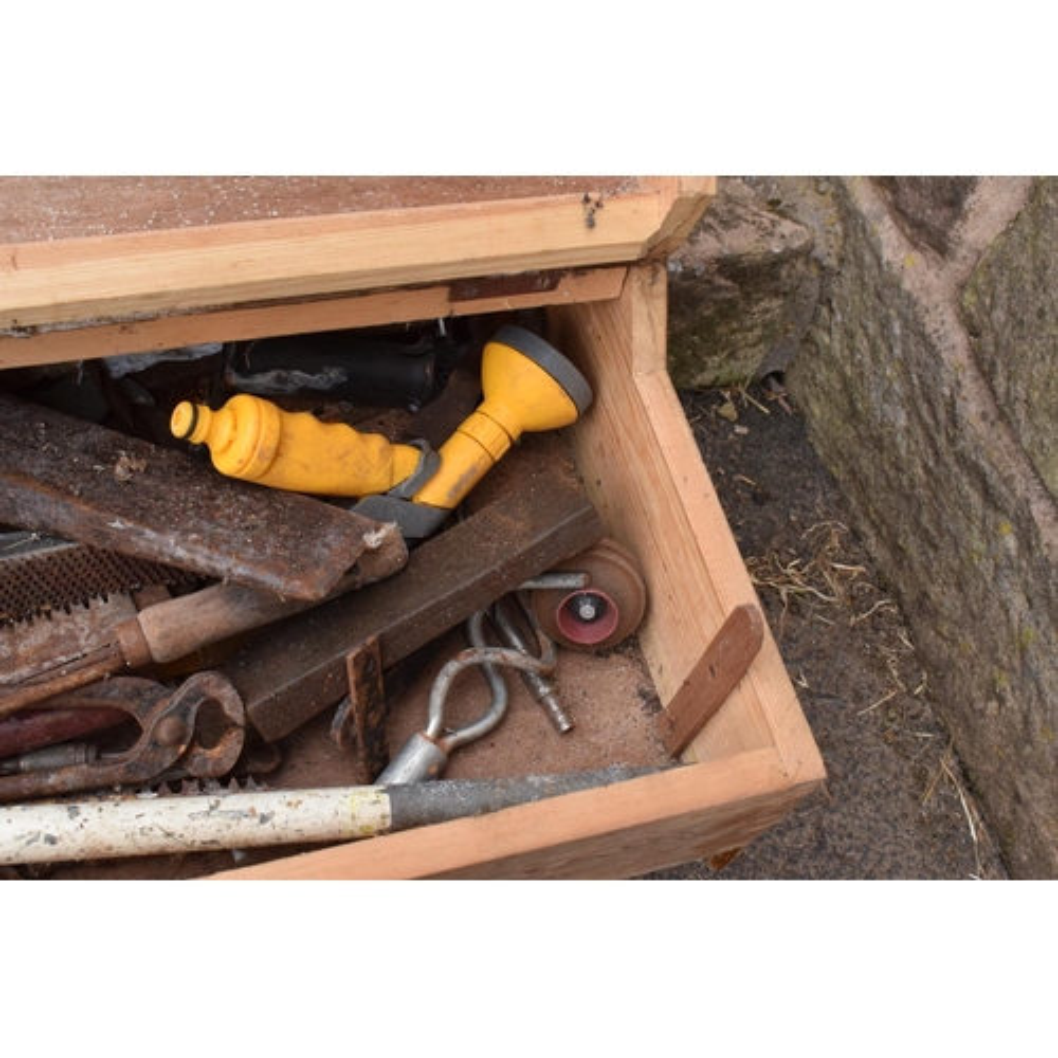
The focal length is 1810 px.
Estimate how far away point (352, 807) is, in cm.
82.5
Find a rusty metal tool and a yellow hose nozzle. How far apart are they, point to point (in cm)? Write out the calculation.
Rusty metal tool: pixel (424, 591), depth ≈ 88.8 cm
Yellow hose nozzle: pixel (381, 462), depth ≈ 89.7 cm
Gap across the image ≈ 6.7 cm
Depth gap = 89.7 - 88.8 = 0.9 cm
Distance = √(gap across the image² + depth gap²) = √(6.7² + 0.9²) = 6.8 cm
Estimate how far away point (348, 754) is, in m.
0.91
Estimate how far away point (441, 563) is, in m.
0.90
